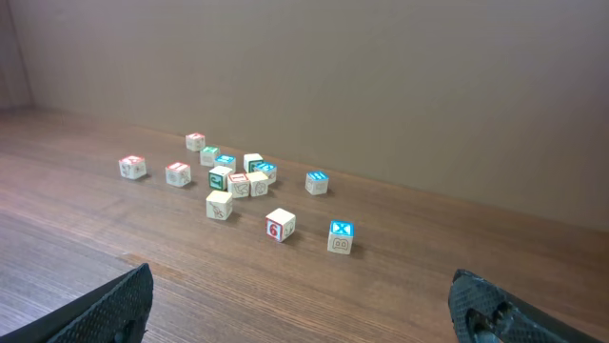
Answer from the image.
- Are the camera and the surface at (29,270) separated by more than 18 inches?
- No
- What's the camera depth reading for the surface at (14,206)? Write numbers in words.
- Seventeen inches
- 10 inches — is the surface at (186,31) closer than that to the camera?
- No
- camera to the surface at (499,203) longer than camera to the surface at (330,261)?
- Yes
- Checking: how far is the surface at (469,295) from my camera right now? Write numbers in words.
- Three inches
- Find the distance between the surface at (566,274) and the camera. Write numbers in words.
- Sixteen inches
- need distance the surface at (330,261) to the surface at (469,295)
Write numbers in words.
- Twelve inches
